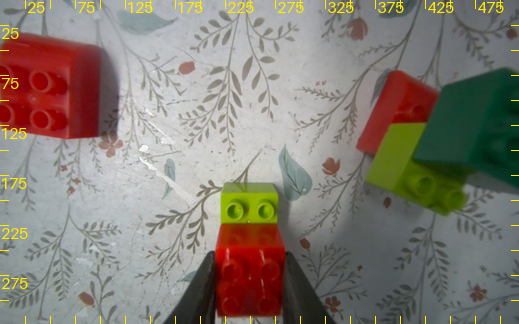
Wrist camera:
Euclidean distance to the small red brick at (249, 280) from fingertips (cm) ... 1
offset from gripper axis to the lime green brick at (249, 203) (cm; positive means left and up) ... [+0, +2]
